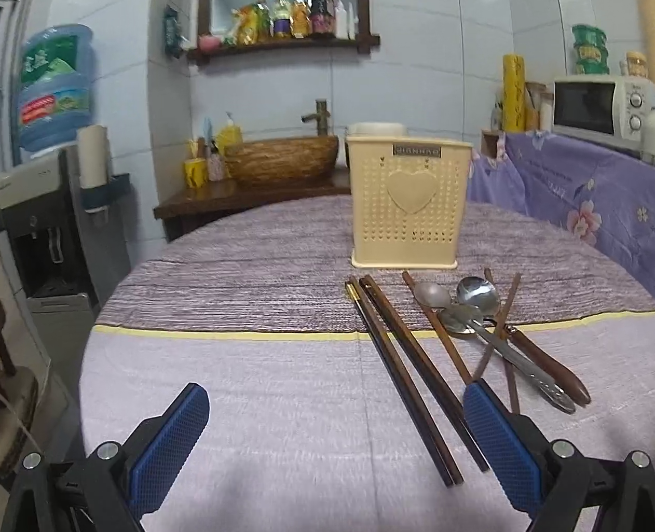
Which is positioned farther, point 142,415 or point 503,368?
point 503,368

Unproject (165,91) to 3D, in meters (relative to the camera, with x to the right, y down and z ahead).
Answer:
(-0.561, -0.618, 0.881)

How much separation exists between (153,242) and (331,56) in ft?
3.270

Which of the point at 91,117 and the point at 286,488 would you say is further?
the point at 91,117

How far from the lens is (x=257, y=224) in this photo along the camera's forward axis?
566 mm

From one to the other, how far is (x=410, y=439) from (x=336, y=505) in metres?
0.061

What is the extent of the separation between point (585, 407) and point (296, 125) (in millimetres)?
1306

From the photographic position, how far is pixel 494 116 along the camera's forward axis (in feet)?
3.985

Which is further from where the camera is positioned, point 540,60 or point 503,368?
point 540,60

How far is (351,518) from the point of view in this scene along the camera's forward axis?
0.122 m

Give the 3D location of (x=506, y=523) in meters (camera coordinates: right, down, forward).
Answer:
(0.092, 0.130, 0.102)

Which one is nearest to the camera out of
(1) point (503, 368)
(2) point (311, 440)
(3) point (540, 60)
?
(2) point (311, 440)

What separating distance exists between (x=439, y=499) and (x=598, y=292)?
345 millimetres

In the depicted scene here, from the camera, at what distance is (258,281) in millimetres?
365

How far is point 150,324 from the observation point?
0.289 meters

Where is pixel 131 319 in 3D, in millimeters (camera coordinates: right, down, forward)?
(-214, 54, 296)

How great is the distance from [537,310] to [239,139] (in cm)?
121.3

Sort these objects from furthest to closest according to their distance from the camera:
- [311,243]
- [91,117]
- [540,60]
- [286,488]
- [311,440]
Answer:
[540,60], [91,117], [311,243], [311,440], [286,488]

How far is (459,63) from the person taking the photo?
1.135m

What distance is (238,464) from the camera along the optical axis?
153mm

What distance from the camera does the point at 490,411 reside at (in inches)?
3.16

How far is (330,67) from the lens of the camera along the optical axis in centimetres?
113.3

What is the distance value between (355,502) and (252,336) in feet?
0.560
